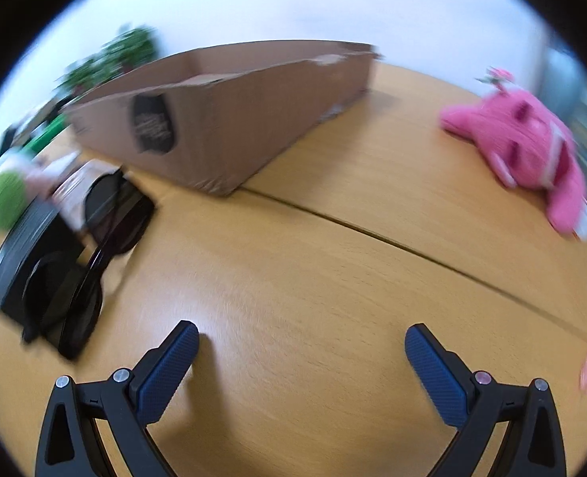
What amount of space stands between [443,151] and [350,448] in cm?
30.3

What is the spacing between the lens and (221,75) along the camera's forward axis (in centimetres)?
43.6

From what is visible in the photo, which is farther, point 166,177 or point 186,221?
point 166,177

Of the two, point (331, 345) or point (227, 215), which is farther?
point (227, 215)

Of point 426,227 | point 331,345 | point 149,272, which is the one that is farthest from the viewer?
point 426,227

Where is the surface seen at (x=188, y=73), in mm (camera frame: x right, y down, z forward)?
(-257, -405, 455)

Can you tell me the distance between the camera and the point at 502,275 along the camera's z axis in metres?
0.134

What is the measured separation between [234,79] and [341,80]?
18.7cm

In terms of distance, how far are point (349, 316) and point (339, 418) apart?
0.055 m

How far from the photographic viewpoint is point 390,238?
0.518ft

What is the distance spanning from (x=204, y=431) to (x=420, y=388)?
4.38 inches

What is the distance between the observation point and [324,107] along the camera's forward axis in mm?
254

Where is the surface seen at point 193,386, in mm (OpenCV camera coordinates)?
(-52, 74, 100)

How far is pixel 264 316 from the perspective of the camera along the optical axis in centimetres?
12.6

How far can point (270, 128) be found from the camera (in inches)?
7.27

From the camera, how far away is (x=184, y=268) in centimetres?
14.6

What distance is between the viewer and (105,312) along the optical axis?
4.87 inches

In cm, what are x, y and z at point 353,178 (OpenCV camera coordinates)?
(5.1, -5.1, 19.8)

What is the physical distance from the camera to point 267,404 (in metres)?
0.096

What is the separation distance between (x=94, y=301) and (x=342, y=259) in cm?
17.0

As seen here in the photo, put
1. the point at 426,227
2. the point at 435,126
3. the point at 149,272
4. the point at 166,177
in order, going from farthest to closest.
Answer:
the point at 435,126, the point at 166,177, the point at 426,227, the point at 149,272

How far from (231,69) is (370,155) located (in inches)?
15.86

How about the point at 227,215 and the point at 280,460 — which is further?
the point at 227,215
